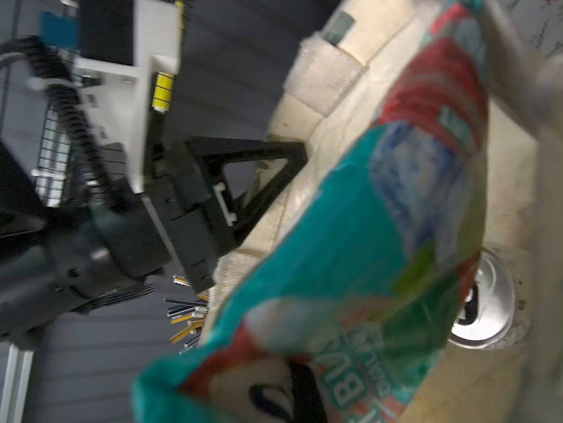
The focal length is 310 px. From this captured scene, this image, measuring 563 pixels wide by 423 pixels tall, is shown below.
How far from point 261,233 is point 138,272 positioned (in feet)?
0.27

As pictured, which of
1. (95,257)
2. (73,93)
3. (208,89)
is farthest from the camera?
(208,89)

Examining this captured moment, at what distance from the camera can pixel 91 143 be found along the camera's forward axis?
6.03 inches

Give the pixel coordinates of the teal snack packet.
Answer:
(347, 247)

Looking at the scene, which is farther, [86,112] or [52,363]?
[52,363]

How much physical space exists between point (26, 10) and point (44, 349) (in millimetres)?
490

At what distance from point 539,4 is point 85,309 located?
0.44 meters

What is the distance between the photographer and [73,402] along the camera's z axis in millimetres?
618

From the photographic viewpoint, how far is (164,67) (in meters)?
0.16

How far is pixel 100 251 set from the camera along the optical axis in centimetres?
17.2

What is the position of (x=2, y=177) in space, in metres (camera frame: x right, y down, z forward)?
(-0.131, -0.015, 0.154)

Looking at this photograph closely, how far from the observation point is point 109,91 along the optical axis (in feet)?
0.52

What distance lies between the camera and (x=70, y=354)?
0.58m

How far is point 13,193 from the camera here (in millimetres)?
157

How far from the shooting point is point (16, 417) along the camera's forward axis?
1.835ft

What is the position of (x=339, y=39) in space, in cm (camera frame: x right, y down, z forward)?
(3.3, -9.0, 17.2)

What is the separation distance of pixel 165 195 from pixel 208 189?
0.073 ft

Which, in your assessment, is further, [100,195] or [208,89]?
[208,89]
